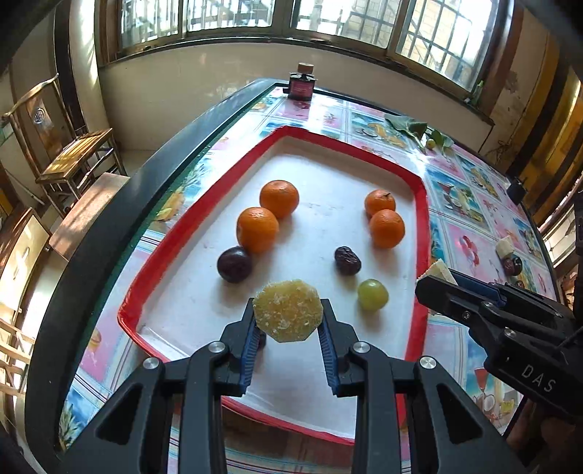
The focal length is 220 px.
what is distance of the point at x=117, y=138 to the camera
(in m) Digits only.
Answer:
1.254
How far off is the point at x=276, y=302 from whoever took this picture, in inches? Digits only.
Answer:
3.7
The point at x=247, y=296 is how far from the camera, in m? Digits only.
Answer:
0.158
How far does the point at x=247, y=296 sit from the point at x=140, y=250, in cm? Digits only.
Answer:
10.9
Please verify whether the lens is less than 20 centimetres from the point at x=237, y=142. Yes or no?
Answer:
no
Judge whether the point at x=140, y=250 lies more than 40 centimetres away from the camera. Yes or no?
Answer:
no
